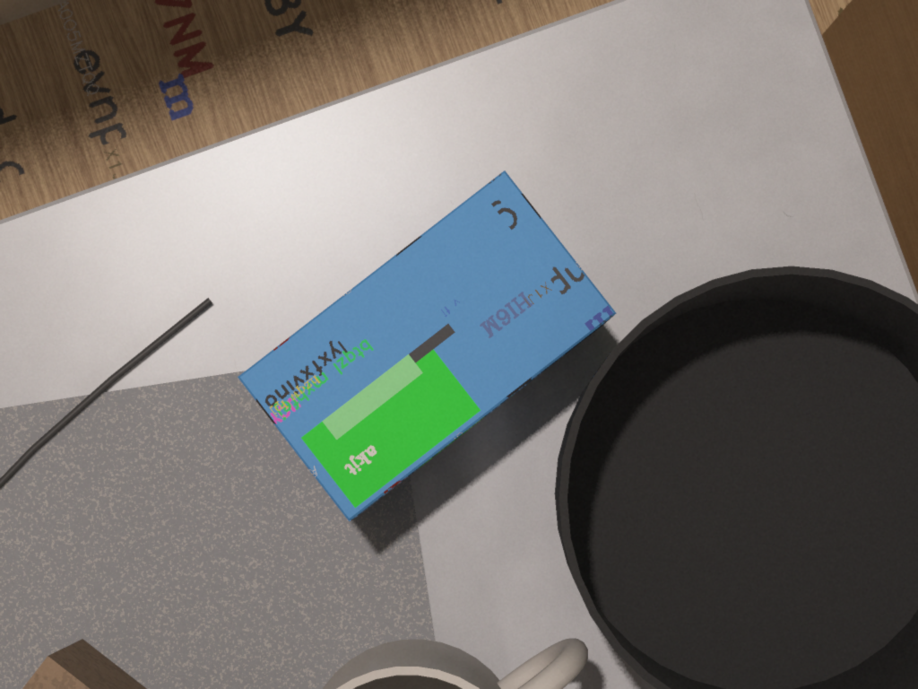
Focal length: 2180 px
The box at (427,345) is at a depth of 82 centimetres.
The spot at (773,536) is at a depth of 88 centimetres.
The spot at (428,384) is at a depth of 81 centimetres.
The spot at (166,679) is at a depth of 88 centimetres.
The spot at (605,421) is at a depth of 88 centimetres.
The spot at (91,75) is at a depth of 158 centimetres.
